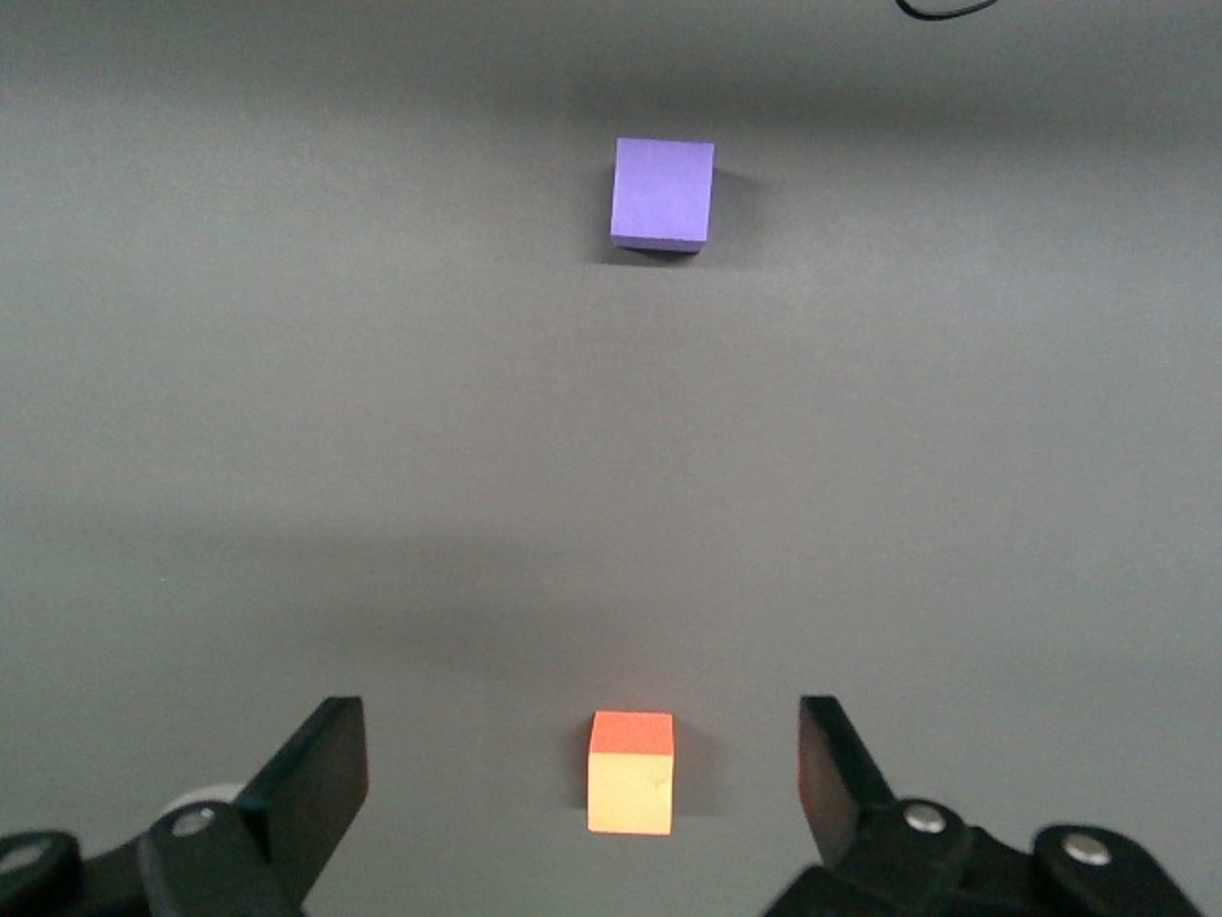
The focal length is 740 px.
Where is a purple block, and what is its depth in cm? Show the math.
Location: (663, 176)
Edges: (613, 191), (708, 198)
Span in the image = √((708 - 613)² + (198 - 191)²) = 95 px
Physical span ≈ 6.0 cm
Distance = focal length · physical span / span in the image = 740 · 6.0 / 95 = 46.7 cm
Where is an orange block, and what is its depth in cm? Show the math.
Location: (631, 744)
Edges: (631, 713), (631, 831)
Span in the image = 831 - 713 = 118 px
Physical span ≈ 8.2 cm
Distance = focal length · physical span / span in the image = 740 · 8.2 / 118 = 51.4 cm
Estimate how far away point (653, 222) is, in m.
0.47
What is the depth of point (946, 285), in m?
0.52
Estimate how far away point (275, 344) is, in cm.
55.1
